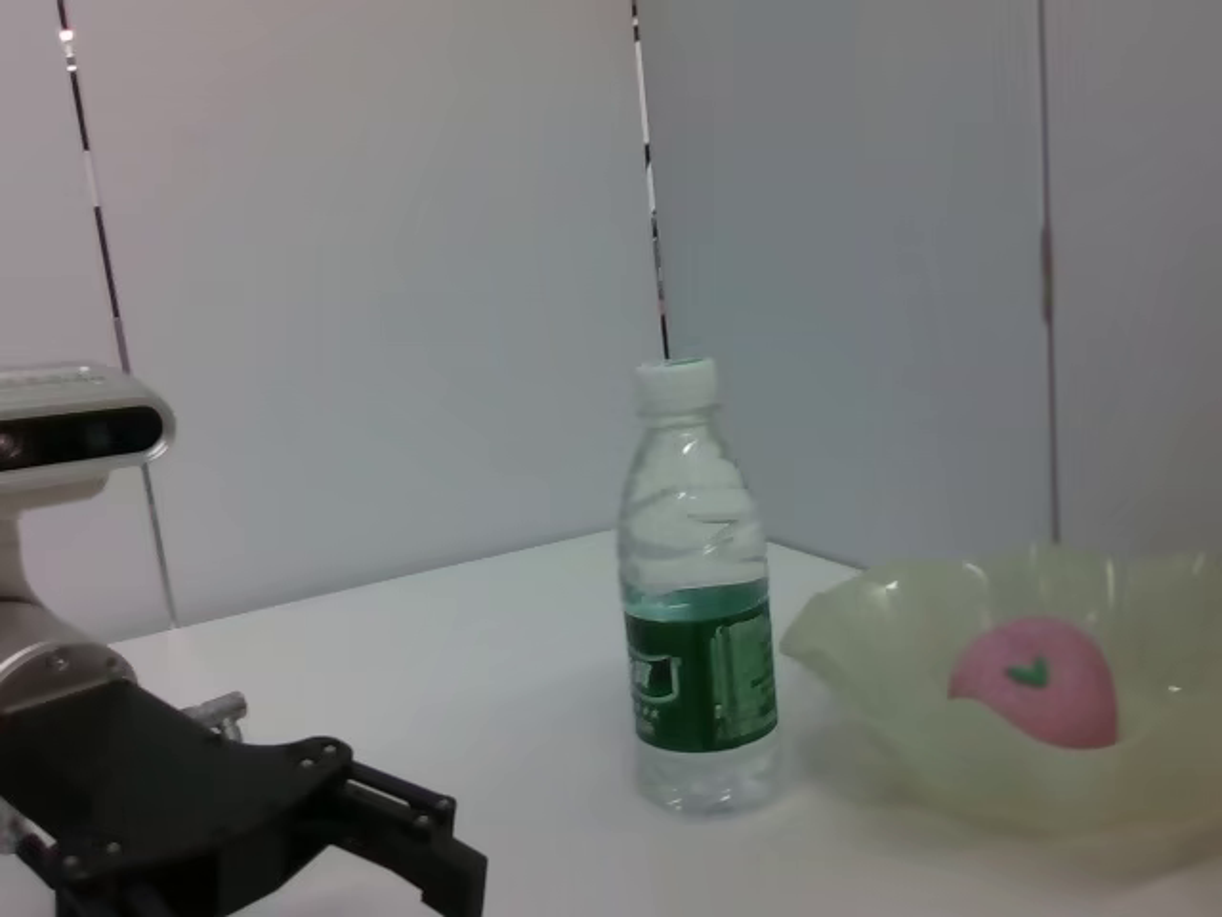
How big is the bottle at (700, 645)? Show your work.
True size: about 17.7 cm
Opposite edges: (675, 361), (715, 812)
Apparent size = sqrt((715 - 675)^2 + (812 - 361)^2) = 453 px
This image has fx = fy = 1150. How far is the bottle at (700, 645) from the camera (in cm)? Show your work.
Depth = focal length * true size / apparent size = 1150 * 17.7 / 453 = 44.9 cm
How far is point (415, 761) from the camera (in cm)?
53.4
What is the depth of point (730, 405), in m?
0.861
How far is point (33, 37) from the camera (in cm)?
70.9
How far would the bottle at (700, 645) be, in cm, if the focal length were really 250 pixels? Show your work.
Depth = focal length * true size / apparent size = 250 * 17.7 / 453 = 9.8 cm
